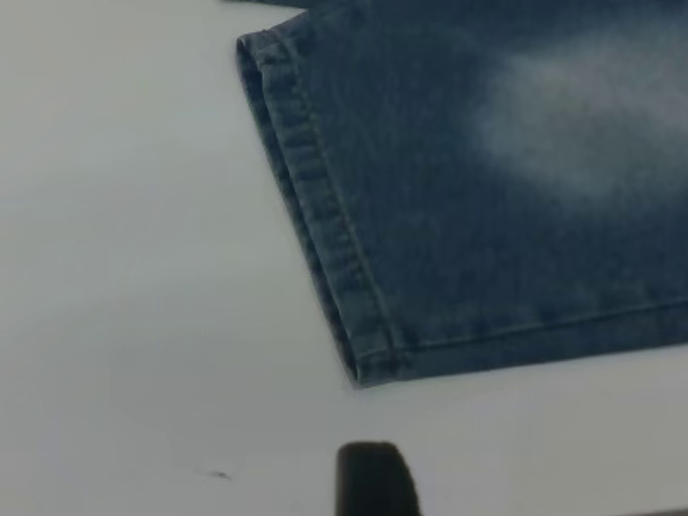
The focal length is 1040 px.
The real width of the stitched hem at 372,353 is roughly 2.1 cm.
